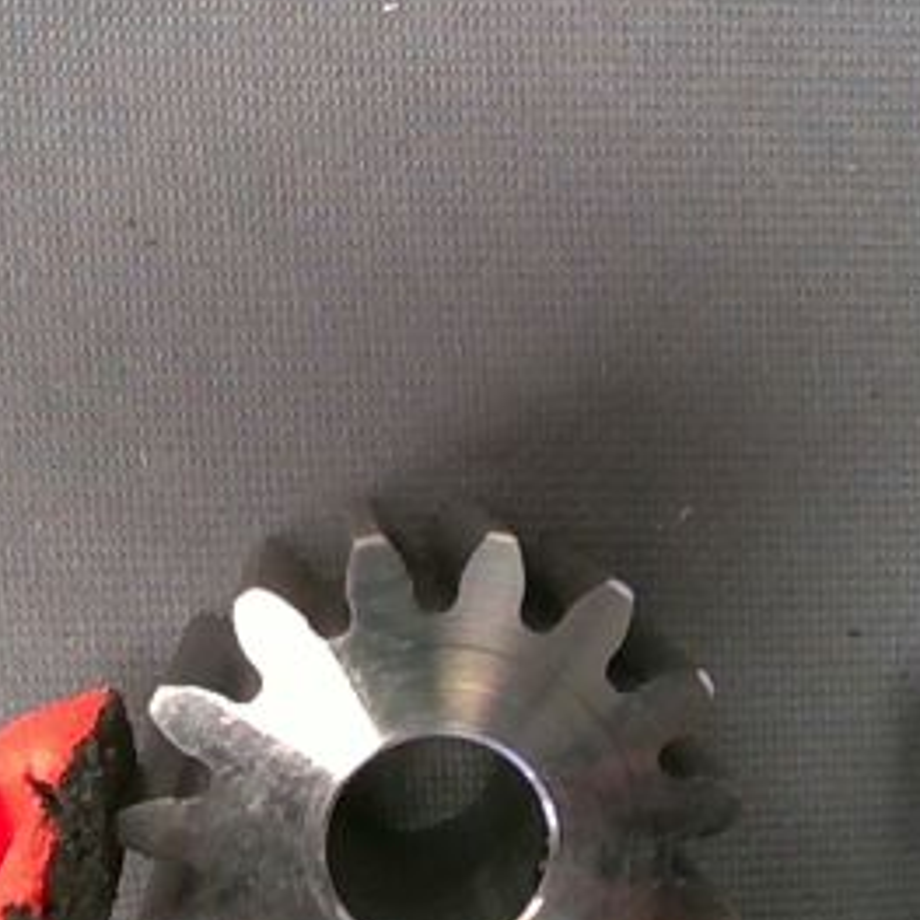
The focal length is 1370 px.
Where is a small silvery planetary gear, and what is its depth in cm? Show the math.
Pixel: (425, 869)
Edges: (124, 832), (680, 847)
Apparent size = √((680 − 124)² + (847 − 832)²) = 556 px
Actual size ≈ 3.7 cm
Depth = focal length × actual size ÷ apparent size = 1370 × 3.7 ÷ 556 = 9.1 cm
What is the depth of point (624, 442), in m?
0.112
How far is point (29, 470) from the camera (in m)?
0.108
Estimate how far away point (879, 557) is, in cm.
11.5
